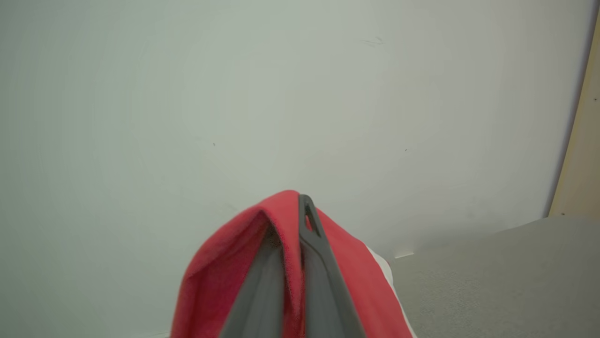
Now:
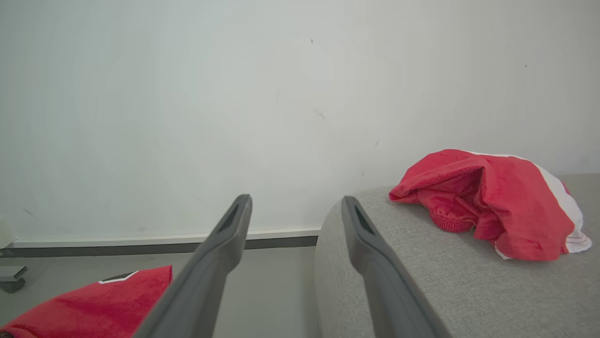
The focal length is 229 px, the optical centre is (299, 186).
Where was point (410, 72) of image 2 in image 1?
[334, 166]
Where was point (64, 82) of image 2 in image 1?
out of view
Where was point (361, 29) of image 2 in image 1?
[285, 135]
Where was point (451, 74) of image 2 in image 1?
[370, 165]
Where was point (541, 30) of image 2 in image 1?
[441, 122]
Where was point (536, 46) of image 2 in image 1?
[439, 135]
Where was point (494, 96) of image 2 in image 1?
[411, 178]
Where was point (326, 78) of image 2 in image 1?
[256, 176]
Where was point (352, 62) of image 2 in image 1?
[280, 161]
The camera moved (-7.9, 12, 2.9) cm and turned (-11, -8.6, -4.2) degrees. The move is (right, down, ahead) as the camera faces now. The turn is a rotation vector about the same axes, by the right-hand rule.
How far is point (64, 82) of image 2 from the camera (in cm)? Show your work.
In image 1: out of view, so can't triangulate
Depth ≈ 51.5 cm
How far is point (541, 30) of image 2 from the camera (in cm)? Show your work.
In image 1: (441, 122)
Lens distortion: too large to triangulate
Depth ≈ 51.4 cm
